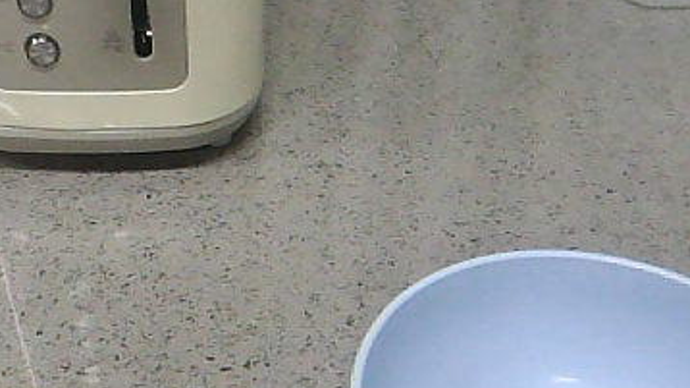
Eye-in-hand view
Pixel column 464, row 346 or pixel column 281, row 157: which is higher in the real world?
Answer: Pixel column 464, row 346.
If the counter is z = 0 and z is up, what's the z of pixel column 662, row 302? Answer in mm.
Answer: 48 millimetres.
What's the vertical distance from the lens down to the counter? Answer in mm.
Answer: 247 millimetres.
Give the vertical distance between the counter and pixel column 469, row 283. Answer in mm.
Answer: 51 millimetres.
